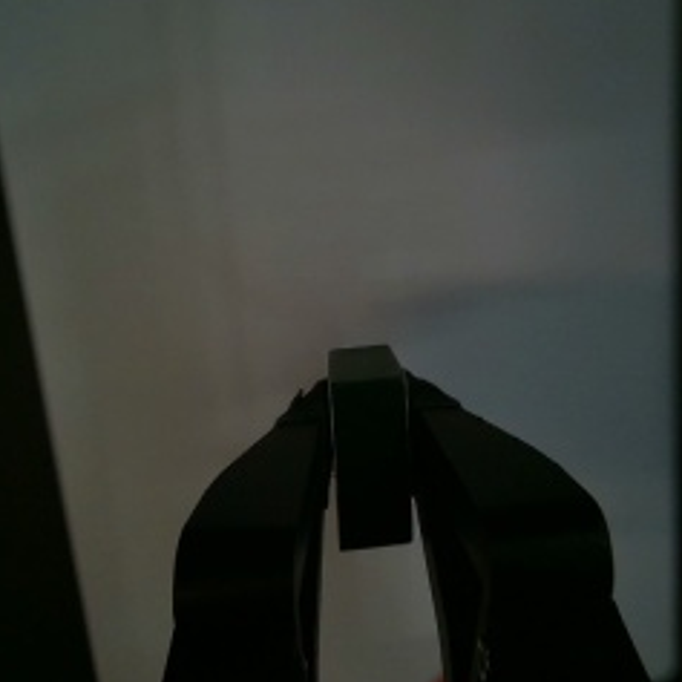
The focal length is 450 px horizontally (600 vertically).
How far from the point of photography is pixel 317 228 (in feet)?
0.71

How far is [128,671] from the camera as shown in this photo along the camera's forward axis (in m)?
0.24

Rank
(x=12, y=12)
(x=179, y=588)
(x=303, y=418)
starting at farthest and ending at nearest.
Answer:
(x=12, y=12), (x=303, y=418), (x=179, y=588)

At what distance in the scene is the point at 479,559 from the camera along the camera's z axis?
7.9 cm

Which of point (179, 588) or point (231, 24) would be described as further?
point (231, 24)

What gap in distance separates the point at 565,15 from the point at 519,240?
3.10 inches

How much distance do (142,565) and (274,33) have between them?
20.8 cm

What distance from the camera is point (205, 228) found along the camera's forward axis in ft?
0.69

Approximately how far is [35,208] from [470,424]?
0.21m

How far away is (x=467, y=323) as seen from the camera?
0.22 meters

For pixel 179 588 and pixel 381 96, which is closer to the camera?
pixel 179 588

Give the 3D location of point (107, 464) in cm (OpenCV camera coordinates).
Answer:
(-11.7, 4.7, 22.4)

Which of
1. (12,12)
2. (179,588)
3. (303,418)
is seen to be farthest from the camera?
(12,12)

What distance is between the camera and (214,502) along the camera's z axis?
8.1 centimetres

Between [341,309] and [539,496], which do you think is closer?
[539,496]

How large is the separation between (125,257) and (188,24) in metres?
0.08

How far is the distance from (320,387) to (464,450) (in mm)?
52

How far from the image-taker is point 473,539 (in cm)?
8.1

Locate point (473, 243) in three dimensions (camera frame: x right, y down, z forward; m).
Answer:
(0.065, -0.036, 0.219)

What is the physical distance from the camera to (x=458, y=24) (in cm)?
20.6

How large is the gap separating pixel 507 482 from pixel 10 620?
0.27 m

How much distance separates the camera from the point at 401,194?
8.51 inches

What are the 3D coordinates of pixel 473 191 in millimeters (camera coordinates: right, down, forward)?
(64, -54, 217)
